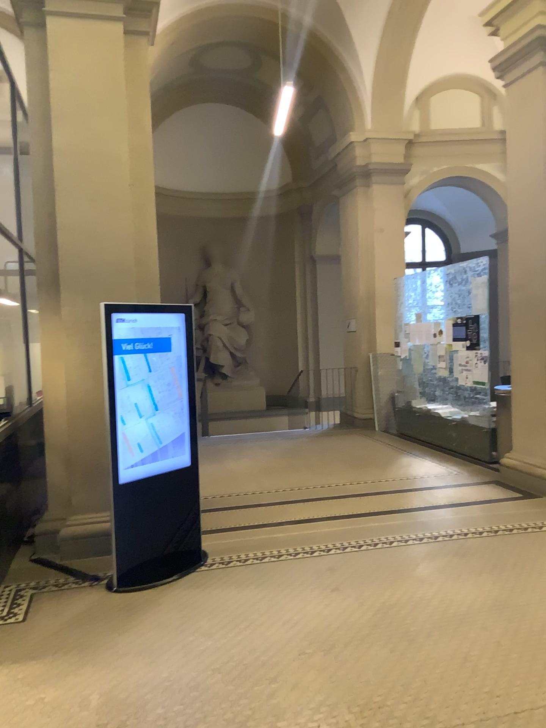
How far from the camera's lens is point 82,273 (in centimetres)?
442

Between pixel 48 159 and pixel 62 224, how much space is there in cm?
48

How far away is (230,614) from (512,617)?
1.53m

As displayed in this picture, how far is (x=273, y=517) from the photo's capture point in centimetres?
499

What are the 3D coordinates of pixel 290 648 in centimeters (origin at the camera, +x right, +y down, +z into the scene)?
(9, 146, 299)

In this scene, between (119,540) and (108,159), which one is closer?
(119,540)

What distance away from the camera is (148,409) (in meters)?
4.09

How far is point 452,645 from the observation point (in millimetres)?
2967

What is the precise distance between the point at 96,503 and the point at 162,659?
5.89 ft

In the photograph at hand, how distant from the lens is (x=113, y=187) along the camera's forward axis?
177 inches

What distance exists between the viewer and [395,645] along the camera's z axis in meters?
2.98

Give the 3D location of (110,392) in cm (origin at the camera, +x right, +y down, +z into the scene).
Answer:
(-103, 23, 384)

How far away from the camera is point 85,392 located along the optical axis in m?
4.40

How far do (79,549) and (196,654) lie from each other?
1.71 metres

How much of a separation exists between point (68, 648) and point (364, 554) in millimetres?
2051

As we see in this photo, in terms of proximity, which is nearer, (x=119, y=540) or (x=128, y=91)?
(x=119, y=540)

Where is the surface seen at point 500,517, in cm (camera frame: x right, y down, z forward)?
(181, 128, 477)

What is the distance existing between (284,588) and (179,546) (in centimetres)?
84

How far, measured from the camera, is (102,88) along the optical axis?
4.44 m

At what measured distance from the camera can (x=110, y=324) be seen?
3.83 meters
